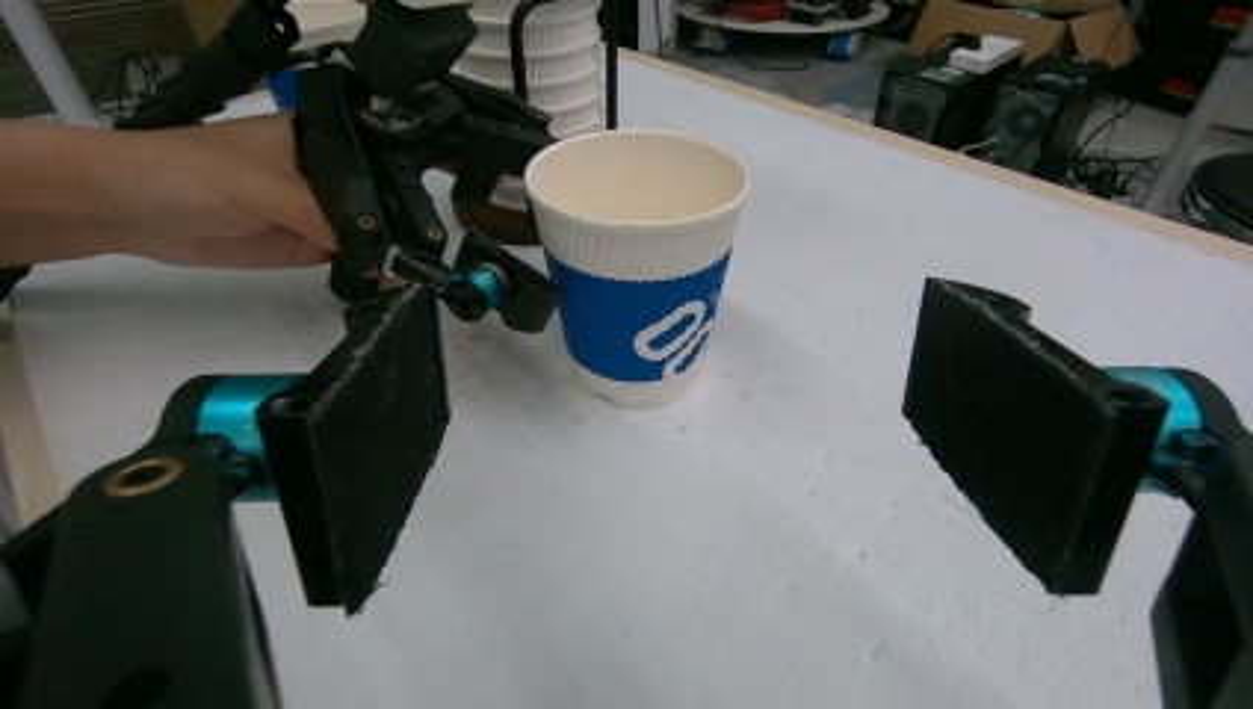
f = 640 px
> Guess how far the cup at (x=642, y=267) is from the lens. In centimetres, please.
21 centimetres
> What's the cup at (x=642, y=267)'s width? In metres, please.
0.06 metres
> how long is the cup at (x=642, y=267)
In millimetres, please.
108 millimetres
